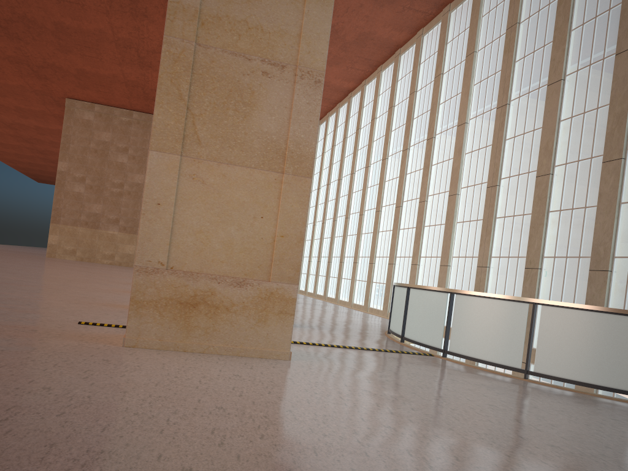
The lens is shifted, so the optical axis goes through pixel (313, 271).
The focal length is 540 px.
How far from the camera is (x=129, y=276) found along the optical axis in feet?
121

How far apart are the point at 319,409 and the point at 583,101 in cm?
1705

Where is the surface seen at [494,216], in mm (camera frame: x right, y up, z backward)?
(7686, 2336, -23096)

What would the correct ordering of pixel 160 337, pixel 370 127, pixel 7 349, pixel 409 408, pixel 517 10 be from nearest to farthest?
pixel 409 408, pixel 7 349, pixel 160 337, pixel 517 10, pixel 370 127

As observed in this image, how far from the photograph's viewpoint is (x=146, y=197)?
965 cm

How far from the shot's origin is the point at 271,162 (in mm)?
10260

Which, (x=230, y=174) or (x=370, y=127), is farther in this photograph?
(x=370, y=127)

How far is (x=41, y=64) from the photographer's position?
48597 mm

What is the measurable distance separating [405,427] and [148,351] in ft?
16.4

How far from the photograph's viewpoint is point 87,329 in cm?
1107

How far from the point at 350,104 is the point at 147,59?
667 inches

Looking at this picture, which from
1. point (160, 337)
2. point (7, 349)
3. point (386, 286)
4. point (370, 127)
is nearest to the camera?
point (7, 349)

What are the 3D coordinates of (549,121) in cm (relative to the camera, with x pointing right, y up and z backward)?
(881, 560, -2028)

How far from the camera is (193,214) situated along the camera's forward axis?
9902 millimetres

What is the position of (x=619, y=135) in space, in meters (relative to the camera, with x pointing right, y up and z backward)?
(9.55, 4.25, -16.96)

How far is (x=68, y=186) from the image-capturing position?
58995 mm

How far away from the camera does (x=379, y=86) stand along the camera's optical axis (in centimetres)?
3910

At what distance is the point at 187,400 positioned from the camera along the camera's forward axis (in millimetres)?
6493

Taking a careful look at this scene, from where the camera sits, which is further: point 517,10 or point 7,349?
point 517,10

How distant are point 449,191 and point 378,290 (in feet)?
31.7

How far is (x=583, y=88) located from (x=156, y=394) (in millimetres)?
18528

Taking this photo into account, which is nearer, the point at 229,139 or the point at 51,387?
the point at 51,387

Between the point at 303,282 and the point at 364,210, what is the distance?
16.6 metres
